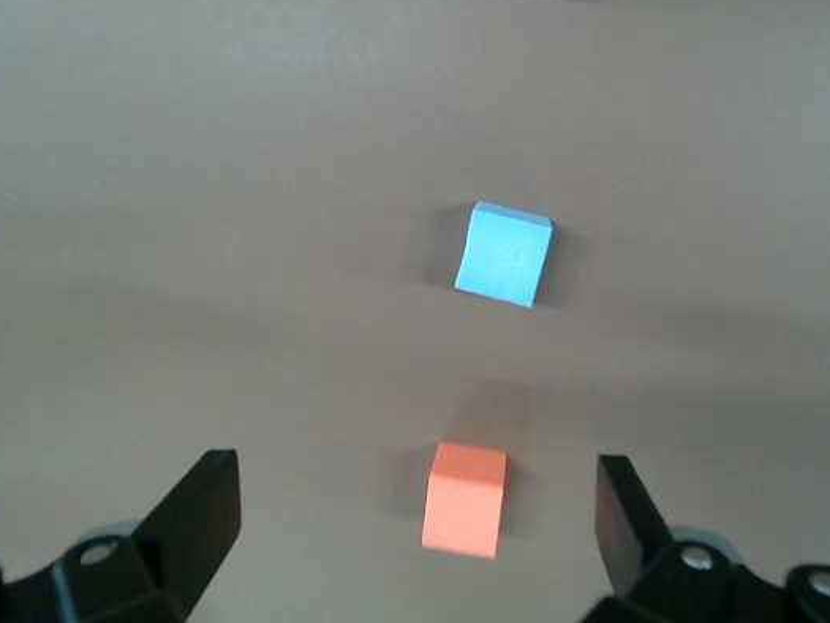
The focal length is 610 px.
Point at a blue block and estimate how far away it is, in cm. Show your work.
Pixel: (508, 239)
Edge pixels: (493, 298), (514, 211)
Span in pixels = √((514 - 493)² + (298 - 211)²) = 89 px
Actual span ≈ 6.7 cm
Depth = focal length · actual span / span in pixels = 610 · 6.7 / 89 = 45.9 cm
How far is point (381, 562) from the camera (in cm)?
56.9
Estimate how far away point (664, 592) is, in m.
0.097
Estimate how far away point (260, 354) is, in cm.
54.5
